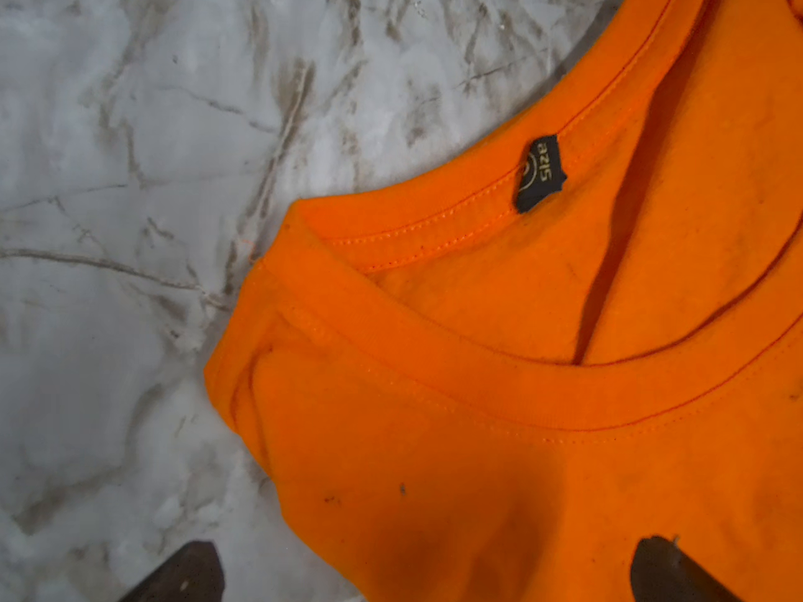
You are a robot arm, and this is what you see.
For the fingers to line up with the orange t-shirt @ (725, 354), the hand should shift 0.086 metres right.
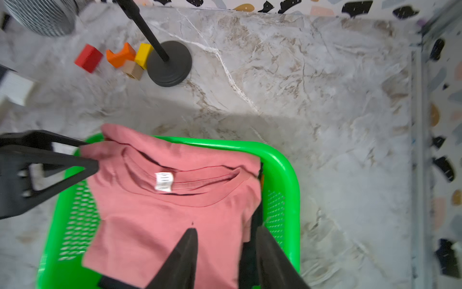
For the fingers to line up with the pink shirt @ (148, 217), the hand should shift 0.132 metres left.
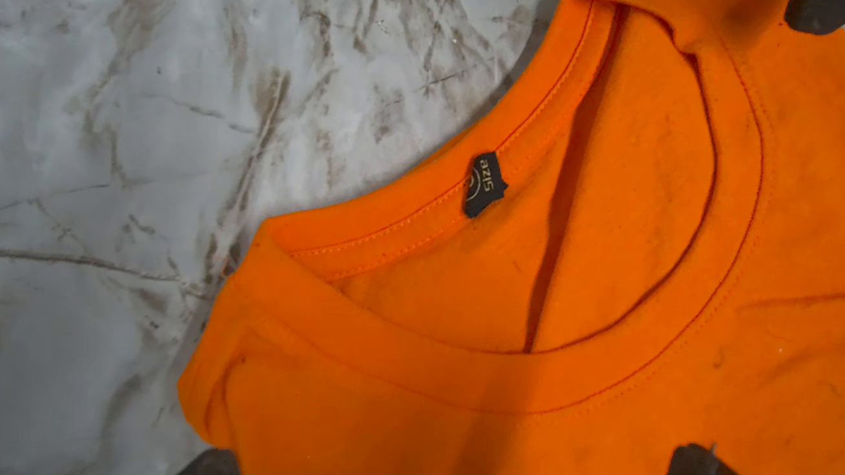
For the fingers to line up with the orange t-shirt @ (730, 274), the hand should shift 0.093 metres right.
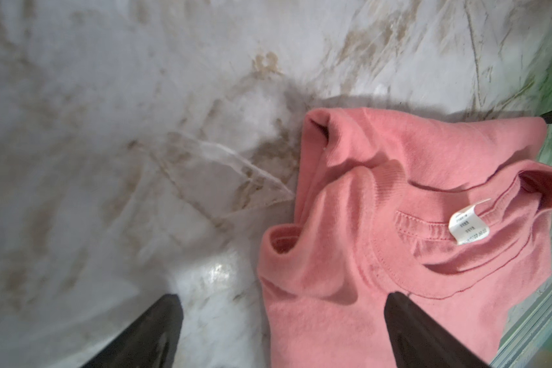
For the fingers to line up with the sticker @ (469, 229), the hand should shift 0.132 metres right.
